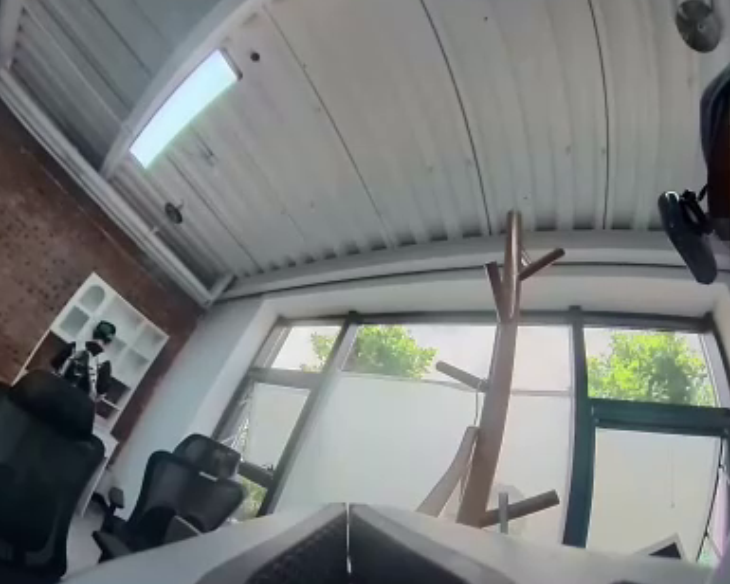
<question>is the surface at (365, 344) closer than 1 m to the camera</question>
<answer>No</answer>
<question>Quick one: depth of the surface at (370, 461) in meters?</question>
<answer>1.56 m</answer>
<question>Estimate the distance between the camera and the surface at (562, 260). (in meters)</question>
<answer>1.64 m</answer>
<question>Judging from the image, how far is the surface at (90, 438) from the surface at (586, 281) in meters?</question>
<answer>2.61 m</answer>
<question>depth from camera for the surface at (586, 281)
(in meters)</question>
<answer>1.53 m</answer>
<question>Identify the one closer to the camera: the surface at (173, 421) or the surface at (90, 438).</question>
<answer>The surface at (90, 438)</answer>
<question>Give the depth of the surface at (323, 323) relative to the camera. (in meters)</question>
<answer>2.72 m</answer>
